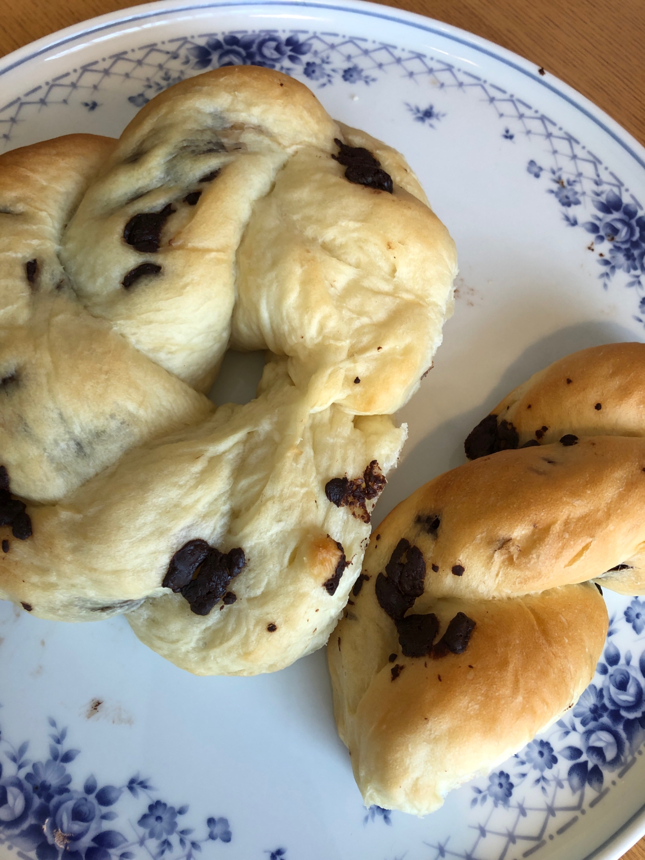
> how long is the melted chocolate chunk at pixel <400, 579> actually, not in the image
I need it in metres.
0.019 m.
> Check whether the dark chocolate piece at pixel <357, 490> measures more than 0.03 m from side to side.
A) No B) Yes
A) No
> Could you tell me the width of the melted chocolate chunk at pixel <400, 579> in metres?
0.011 m.
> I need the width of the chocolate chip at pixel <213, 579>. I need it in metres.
0.017 m.
